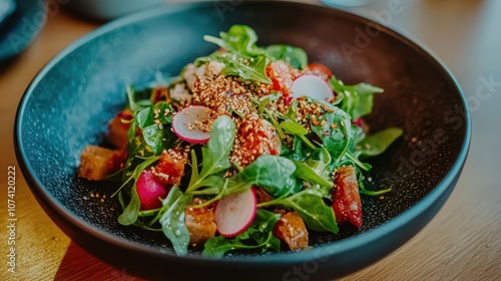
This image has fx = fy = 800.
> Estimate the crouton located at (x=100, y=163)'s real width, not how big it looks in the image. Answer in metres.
Somewhere near 0.019 metres.
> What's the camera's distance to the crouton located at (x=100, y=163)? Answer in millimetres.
432 millimetres.
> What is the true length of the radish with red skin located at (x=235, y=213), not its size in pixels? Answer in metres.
I'd say 0.026 metres.
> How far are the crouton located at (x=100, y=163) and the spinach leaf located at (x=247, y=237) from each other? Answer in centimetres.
Roughly 10.2 centimetres in a straight line.
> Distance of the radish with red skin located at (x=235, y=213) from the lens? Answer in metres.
0.380 metres or so.
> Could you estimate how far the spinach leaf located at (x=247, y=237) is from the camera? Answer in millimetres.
Looks like 376 millimetres.
